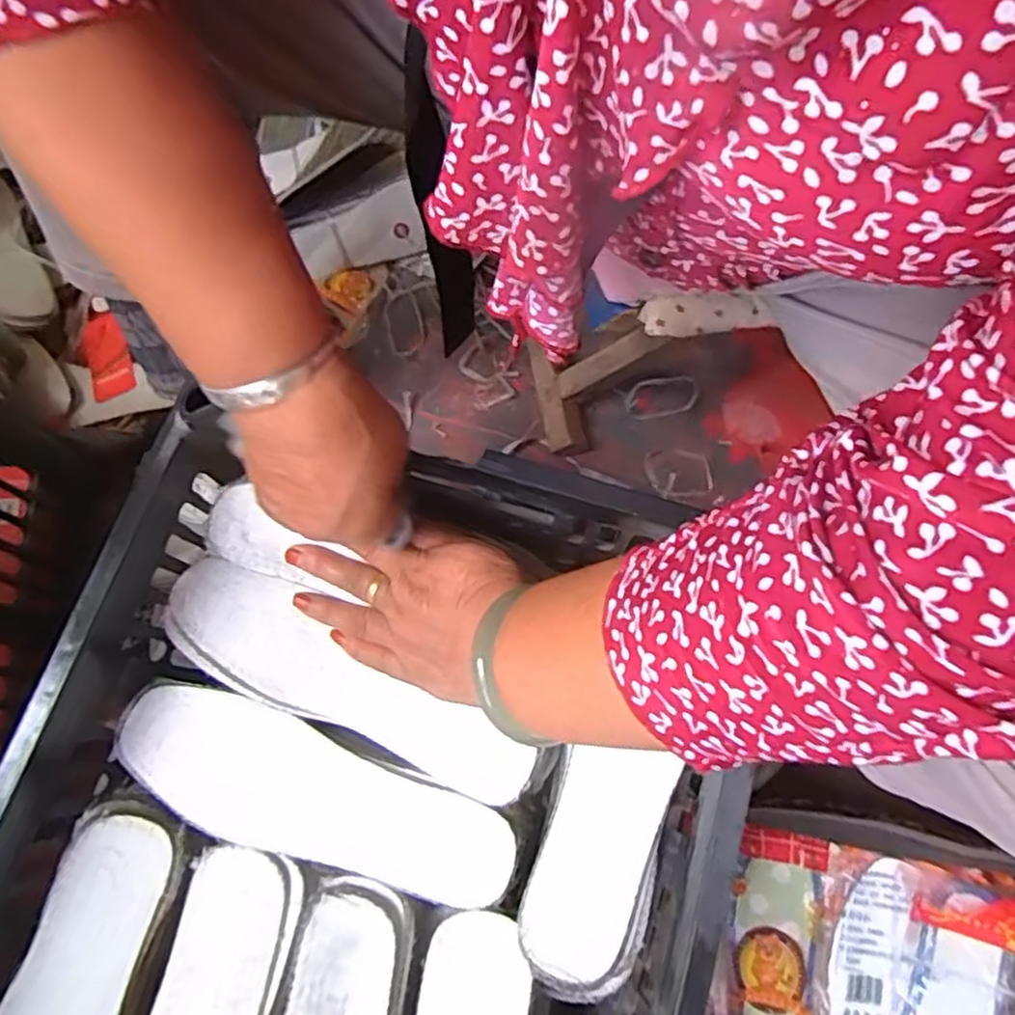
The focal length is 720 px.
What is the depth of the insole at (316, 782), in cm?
38.9
